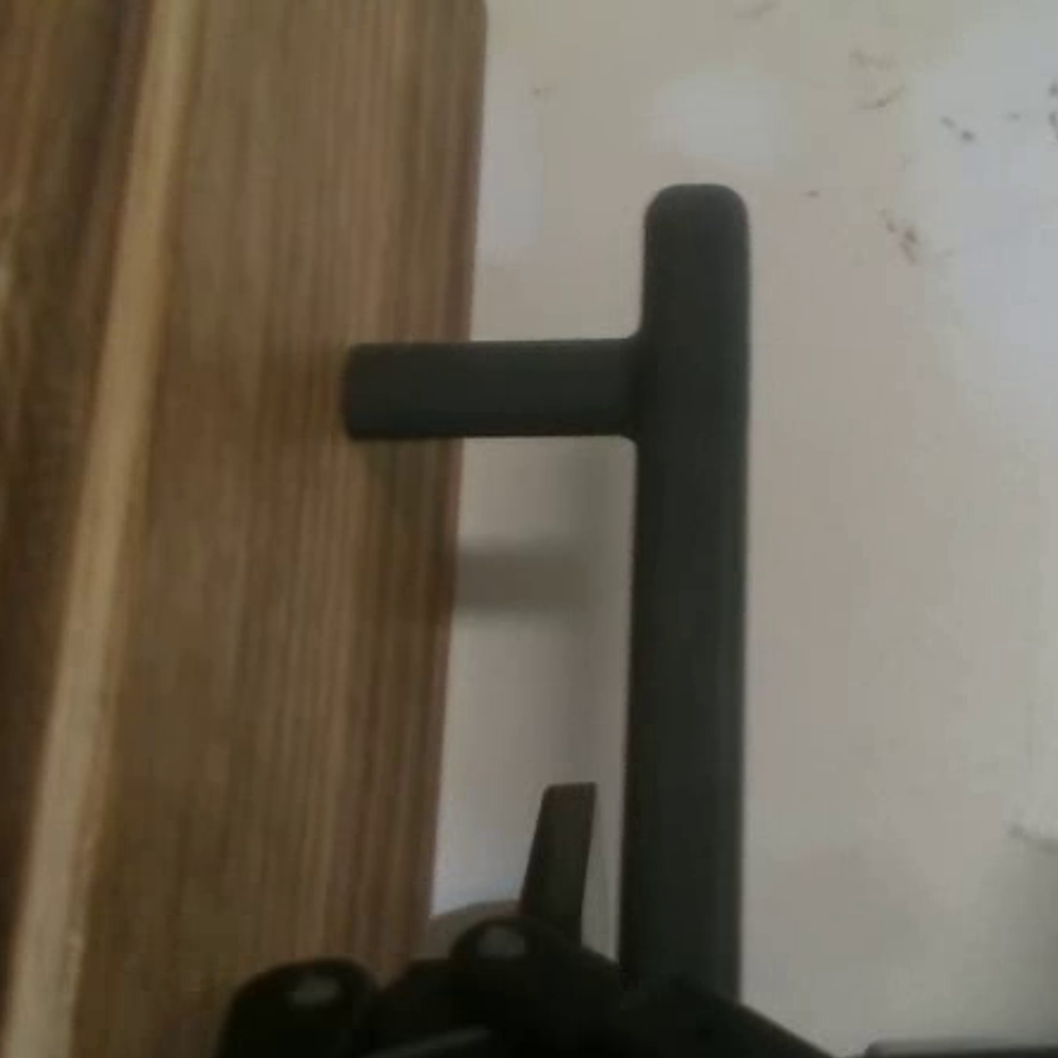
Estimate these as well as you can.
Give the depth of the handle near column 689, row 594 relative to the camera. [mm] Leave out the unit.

177

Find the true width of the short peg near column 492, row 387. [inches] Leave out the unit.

0.5

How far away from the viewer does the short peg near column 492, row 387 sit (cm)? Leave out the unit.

19.4

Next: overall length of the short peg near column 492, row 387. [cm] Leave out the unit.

4.0

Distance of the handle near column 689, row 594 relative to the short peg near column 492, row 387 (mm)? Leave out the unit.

42

